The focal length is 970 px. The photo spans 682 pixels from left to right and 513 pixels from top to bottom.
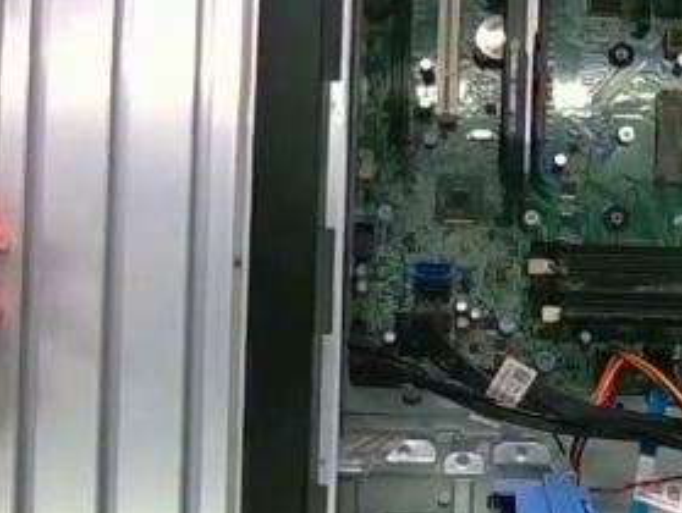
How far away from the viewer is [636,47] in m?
0.44

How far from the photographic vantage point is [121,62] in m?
0.49

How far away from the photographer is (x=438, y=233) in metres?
0.44

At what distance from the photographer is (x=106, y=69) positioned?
1.626 feet

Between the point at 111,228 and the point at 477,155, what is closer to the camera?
the point at 477,155

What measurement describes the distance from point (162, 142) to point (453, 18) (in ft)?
0.49

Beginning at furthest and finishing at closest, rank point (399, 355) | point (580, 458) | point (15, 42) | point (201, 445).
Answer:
point (15, 42)
point (201, 445)
point (399, 355)
point (580, 458)

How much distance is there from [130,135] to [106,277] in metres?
0.07

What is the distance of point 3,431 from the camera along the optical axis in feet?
1.59

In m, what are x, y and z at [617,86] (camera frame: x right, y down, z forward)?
(0.125, -0.078, 0.435)

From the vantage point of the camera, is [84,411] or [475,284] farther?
[84,411]

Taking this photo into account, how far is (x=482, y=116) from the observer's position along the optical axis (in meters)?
0.44

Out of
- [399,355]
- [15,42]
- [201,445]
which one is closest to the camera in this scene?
[399,355]

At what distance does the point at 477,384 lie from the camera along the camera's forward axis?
368 millimetres

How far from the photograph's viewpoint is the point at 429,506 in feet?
1.45

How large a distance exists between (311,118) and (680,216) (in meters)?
0.21

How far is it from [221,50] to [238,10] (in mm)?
21

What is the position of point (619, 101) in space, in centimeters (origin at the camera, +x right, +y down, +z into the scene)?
(12.6, -7.1, 43.4)

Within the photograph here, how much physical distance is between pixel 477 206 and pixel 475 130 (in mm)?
34

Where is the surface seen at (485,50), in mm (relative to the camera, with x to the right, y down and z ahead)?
(66, -93, 442)

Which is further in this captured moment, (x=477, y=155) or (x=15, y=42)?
(x=15, y=42)

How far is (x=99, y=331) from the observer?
0.48m

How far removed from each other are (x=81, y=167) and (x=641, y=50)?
0.27m
